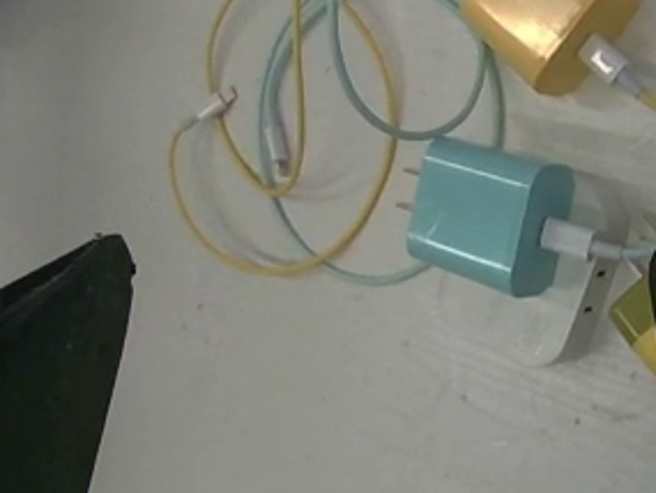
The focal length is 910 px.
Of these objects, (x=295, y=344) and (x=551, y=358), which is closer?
(x=551, y=358)

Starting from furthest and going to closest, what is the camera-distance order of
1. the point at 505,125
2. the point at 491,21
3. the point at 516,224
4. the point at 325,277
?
1. the point at 325,277
2. the point at 505,125
3. the point at 491,21
4. the point at 516,224

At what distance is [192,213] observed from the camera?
1.459 feet

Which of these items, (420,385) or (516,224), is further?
(420,385)

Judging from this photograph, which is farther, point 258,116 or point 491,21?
point 258,116

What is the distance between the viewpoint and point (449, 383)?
0.34 m

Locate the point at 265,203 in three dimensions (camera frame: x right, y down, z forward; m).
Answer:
(-0.027, -0.020, 0.408)

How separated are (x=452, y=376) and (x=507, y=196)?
9.4 centimetres

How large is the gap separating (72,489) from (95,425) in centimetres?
1.1

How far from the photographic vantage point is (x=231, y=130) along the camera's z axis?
42.4 centimetres

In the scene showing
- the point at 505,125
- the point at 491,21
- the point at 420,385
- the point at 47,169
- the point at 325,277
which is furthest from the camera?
the point at 47,169

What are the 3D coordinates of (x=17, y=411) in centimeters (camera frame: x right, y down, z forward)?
(-3.6, 1.9, 11.2)

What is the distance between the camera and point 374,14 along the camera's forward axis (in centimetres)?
36.0

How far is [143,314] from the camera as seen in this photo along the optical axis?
473mm

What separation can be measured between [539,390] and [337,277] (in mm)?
102

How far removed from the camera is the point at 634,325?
0.842 feet

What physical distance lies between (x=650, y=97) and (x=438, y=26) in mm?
100

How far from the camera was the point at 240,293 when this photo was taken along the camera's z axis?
420 millimetres

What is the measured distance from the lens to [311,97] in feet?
1.27

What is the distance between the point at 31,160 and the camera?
552 mm

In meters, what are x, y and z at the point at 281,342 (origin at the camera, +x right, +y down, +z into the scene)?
(-0.019, 0.040, 0.402)

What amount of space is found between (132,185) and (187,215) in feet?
0.16

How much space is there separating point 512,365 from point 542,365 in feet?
0.08
